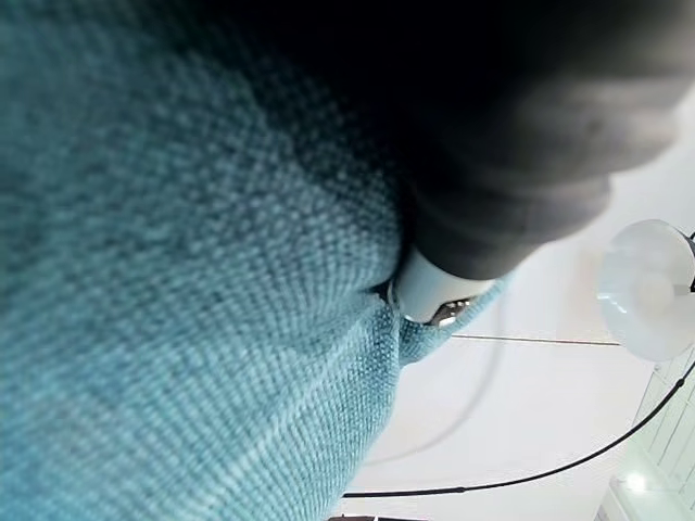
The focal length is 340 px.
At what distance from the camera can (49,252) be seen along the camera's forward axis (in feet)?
0.16

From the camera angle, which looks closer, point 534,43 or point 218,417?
point 534,43

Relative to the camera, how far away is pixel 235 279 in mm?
65

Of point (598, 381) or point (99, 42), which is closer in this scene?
point (99, 42)

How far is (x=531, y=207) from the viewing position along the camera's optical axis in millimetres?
68

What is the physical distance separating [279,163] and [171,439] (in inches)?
2.39

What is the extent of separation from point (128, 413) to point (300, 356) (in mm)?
36

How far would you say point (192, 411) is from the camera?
7.2 cm

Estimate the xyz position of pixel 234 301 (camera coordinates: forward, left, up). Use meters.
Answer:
(0.067, 0.024, -0.004)

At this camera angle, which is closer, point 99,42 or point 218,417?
point 99,42

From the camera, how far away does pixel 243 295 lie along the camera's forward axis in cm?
6.7

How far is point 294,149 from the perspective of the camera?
0.199 ft

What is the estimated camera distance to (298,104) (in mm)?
58

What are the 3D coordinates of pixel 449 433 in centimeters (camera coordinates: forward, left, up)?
(77.2, -21.3, -34.8)

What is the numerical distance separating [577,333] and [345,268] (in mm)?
797

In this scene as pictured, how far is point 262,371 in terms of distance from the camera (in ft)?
0.26

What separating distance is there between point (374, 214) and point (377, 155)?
1.2cm
